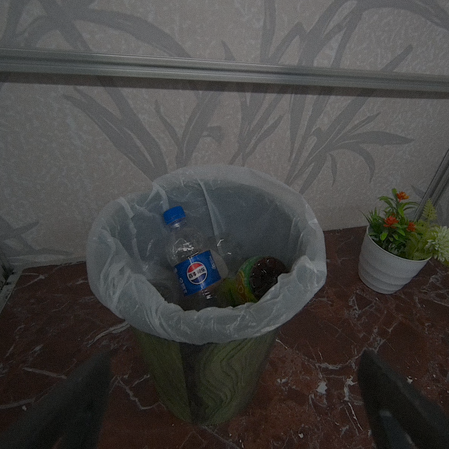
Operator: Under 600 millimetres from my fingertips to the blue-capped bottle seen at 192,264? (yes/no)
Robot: Yes
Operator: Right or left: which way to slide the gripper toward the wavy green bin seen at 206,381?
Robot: Left
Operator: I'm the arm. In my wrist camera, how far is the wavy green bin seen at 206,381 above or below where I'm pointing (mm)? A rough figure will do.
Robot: Down 172 millimetres
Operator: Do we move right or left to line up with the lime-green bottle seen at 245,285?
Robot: Right
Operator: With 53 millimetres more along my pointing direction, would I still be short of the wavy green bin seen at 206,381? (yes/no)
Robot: Yes
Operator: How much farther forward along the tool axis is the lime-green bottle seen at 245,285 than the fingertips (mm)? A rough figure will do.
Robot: Approx. 174 millimetres
